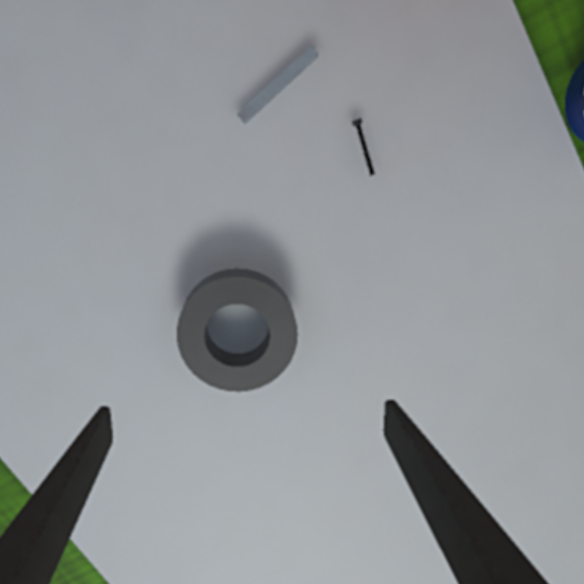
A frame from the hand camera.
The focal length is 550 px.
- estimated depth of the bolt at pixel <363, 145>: 0.262 m
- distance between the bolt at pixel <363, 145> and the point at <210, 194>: 0.075 m
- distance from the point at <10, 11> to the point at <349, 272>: 0.193 m
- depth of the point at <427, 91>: 0.262 m
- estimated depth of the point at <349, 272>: 0.280 m
